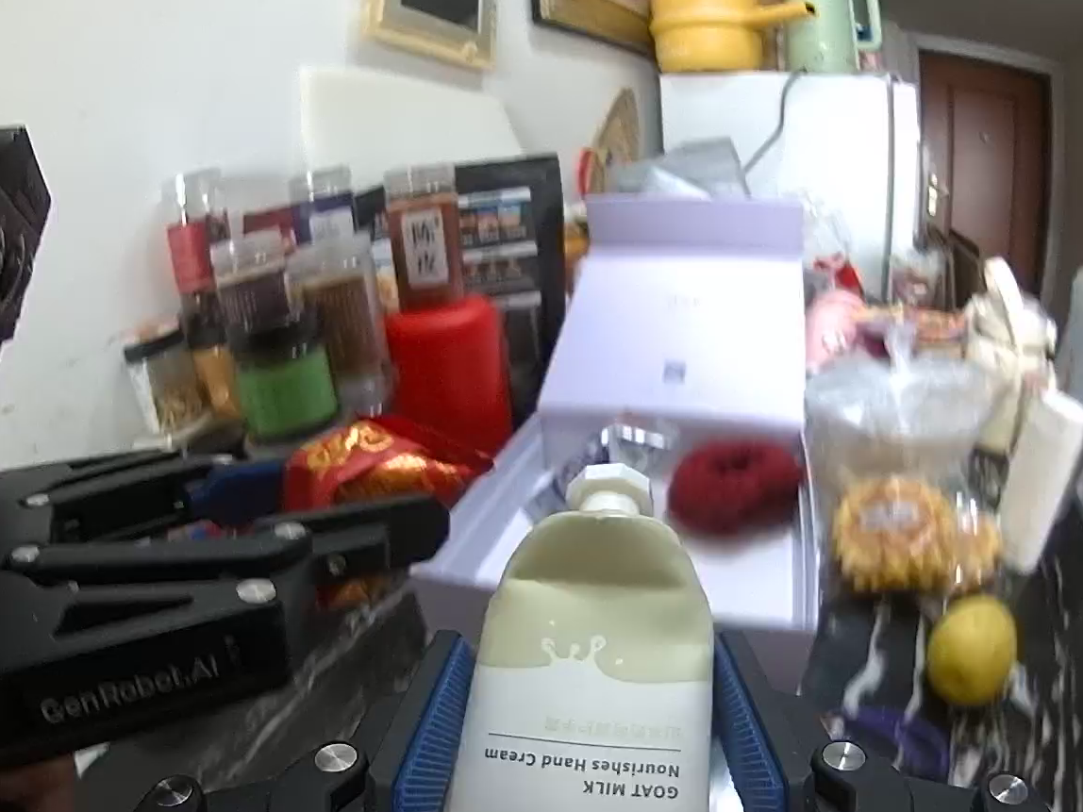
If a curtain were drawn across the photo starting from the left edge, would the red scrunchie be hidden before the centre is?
no
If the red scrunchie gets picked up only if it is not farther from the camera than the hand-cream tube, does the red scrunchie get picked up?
no
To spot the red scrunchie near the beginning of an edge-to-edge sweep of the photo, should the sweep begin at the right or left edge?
right
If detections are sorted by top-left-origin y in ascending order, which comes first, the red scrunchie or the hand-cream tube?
the red scrunchie
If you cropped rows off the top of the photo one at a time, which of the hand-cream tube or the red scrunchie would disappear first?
the red scrunchie
